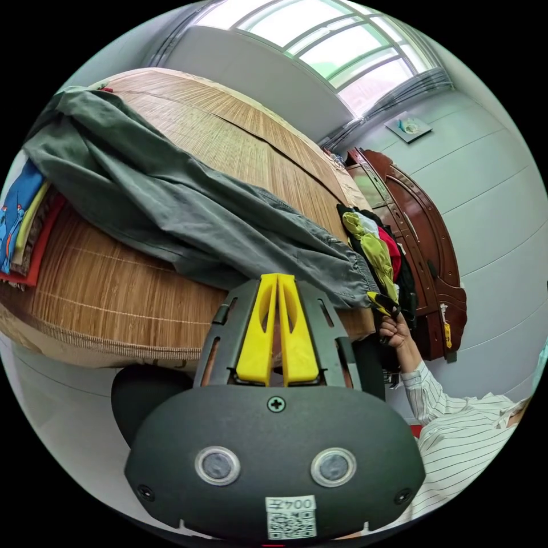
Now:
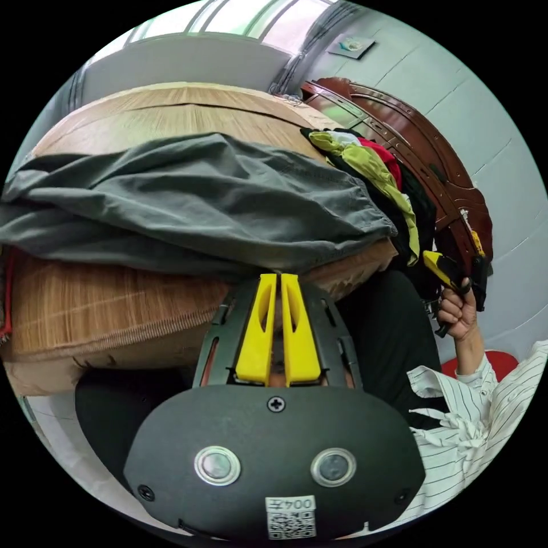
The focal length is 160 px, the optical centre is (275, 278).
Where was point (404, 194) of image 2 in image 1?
[396, 285]
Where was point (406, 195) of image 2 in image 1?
[397, 286]
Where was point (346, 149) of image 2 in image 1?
[365, 236]
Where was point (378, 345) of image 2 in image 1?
hidden
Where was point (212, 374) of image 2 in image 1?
on the gripper
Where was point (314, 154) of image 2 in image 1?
[341, 234]
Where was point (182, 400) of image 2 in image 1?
on the gripper
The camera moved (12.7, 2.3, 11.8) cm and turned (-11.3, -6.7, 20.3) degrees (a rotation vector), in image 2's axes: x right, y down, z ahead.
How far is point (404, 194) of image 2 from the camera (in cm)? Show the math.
Match in image 1: (396, 285)
Lens distortion: too large to triangulate
Estimated depth ≈ 51.1 cm
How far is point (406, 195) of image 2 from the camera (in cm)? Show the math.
Match in image 1: (397, 286)
Lens distortion: too large to triangulate
Estimated depth ≈ 50.9 cm
